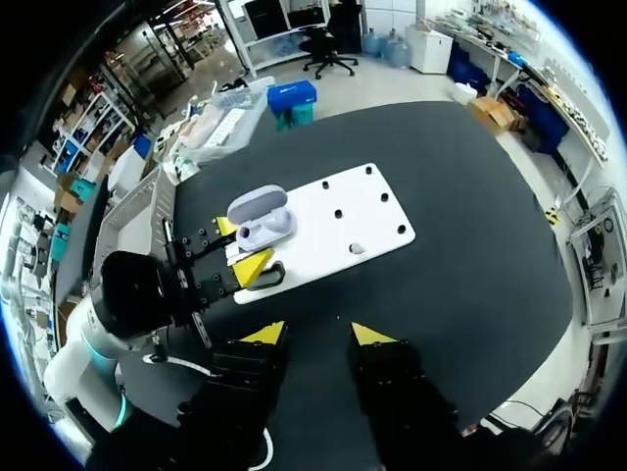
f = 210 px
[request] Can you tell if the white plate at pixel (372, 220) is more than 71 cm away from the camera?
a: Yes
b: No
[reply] b
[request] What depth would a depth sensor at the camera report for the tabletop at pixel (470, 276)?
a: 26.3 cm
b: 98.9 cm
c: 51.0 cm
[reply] a
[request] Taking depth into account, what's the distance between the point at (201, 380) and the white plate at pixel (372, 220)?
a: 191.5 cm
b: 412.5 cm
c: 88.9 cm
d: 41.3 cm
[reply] d
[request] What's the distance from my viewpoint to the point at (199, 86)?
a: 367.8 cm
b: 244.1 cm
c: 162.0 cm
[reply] b
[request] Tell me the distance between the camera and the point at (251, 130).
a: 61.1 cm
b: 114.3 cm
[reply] a
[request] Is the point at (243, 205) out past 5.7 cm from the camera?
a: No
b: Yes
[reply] b
